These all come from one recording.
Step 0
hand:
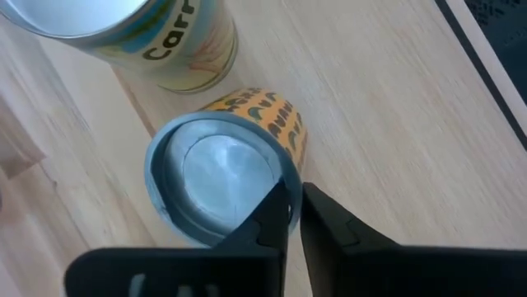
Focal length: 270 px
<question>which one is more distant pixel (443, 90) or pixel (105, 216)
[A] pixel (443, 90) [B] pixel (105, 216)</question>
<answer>B</answer>
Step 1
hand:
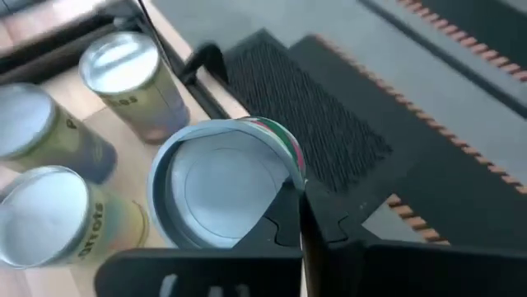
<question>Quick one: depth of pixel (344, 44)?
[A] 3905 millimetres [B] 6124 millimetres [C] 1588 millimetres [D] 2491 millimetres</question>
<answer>C</answer>
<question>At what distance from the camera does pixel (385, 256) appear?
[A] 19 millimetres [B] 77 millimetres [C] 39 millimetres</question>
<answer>C</answer>
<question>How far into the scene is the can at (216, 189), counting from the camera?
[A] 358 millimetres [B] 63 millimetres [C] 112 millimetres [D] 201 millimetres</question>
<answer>C</answer>
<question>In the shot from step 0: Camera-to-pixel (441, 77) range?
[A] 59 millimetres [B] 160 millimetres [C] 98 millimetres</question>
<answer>B</answer>
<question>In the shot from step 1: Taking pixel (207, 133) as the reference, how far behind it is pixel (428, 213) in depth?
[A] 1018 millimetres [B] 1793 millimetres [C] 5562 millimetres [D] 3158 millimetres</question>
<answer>A</answer>
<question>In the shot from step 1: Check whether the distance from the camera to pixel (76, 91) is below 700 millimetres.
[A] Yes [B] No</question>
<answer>A</answer>
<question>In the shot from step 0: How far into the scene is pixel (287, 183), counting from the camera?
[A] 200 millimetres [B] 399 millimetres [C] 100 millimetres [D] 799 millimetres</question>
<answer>C</answer>
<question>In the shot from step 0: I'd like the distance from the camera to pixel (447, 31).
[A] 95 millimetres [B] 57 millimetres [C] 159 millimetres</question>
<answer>C</answer>
